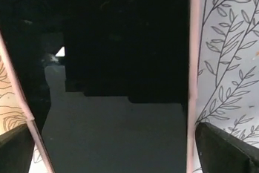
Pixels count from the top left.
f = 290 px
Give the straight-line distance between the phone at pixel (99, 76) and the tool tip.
around 1.6 in
